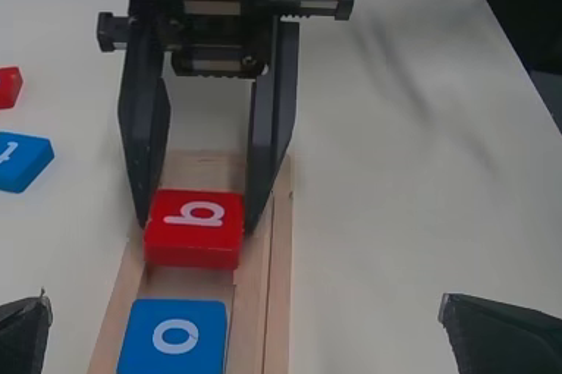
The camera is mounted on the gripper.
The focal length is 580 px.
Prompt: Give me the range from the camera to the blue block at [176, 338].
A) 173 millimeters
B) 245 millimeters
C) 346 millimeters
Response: A) 173 millimeters

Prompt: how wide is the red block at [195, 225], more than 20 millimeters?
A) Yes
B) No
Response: A) Yes

